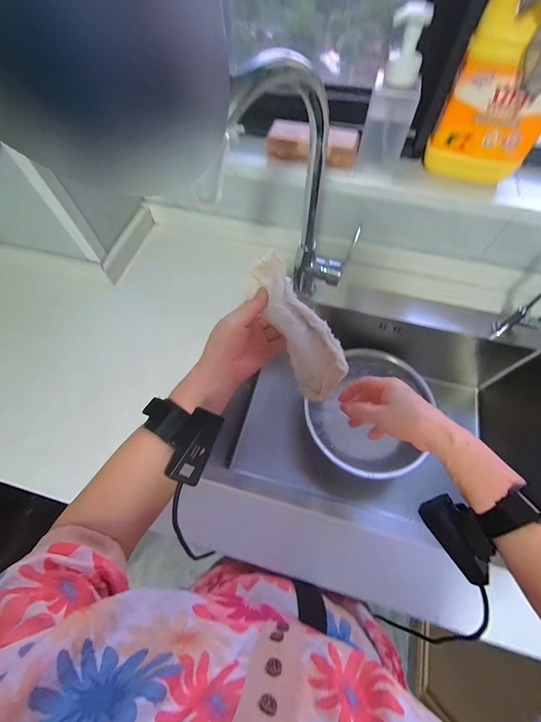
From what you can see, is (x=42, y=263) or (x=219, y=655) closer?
(x=219, y=655)

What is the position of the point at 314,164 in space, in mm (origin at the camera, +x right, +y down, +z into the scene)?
(59, -263, 393)

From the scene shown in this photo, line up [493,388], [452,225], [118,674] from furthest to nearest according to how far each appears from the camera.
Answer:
[493,388] → [452,225] → [118,674]

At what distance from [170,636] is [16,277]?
78.4 cm

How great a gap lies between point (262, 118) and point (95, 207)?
1.200 feet

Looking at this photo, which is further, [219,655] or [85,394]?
[85,394]

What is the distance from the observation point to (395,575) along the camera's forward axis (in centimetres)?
49.3

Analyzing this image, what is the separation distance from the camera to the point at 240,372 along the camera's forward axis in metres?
0.35

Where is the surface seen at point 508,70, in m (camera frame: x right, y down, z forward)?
(0.309, -0.377, 0.381)

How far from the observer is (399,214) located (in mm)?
578

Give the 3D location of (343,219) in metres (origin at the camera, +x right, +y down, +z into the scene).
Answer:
(0.149, -0.287, 0.598)

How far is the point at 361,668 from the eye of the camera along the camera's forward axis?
213mm

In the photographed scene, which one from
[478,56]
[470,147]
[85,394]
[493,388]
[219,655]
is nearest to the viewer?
[219,655]

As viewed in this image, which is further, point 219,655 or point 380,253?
point 380,253

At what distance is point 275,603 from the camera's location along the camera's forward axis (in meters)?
0.33

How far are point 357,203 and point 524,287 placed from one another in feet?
1.23

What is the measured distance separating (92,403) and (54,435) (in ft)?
0.40

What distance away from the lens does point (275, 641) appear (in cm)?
23.2

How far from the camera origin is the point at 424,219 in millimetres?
572

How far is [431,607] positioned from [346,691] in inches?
14.69

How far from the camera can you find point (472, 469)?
0.893ft

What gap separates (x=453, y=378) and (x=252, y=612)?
2.293 feet

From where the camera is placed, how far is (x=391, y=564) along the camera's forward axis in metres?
0.50
